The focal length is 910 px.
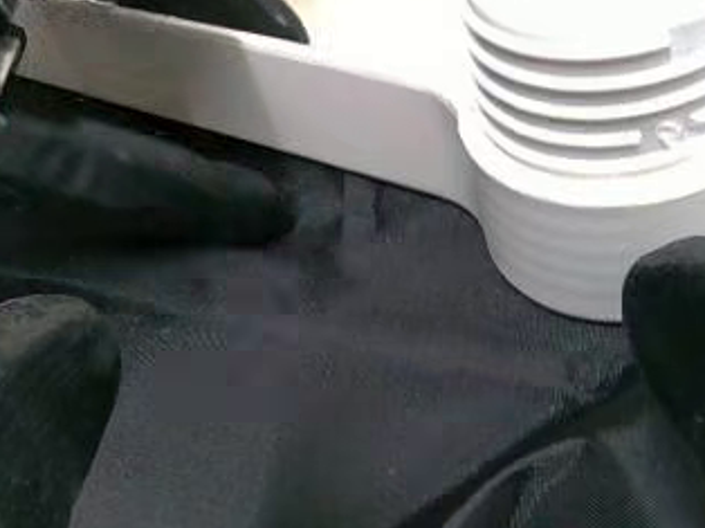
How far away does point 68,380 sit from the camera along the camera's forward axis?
85 mm

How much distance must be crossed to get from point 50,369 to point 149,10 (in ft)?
0.55

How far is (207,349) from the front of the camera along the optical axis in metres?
0.21

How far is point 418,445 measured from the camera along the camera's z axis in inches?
7.57

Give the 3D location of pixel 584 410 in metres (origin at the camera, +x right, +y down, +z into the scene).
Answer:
(0.047, 0.030, 0.190)

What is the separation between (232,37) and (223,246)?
0.05 metres

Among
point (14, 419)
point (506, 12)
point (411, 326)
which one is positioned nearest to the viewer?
point (14, 419)

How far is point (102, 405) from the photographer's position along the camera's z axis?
93mm

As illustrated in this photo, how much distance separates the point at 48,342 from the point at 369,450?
0.12 m

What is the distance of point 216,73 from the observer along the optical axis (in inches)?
8.91

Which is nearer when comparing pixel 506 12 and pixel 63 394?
pixel 63 394

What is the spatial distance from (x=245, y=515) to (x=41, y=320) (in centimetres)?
11.2

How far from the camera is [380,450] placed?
193 millimetres

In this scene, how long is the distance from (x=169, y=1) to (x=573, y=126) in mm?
118

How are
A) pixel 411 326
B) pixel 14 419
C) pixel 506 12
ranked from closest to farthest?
pixel 14 419 < pixel 506 12 < pixel 411 326

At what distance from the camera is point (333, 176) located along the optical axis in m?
0.23

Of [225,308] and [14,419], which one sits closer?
[14,419]

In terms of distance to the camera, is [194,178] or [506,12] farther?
[194,178]

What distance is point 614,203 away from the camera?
0.17m

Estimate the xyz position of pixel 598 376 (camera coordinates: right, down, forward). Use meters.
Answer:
(0.051, 0.023, 0.194)

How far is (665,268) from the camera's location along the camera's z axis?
0.10 m

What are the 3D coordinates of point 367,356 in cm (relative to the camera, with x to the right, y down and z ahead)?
(0.3, 2.1, 20.8)

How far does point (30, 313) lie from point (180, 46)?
14.9 centimetres
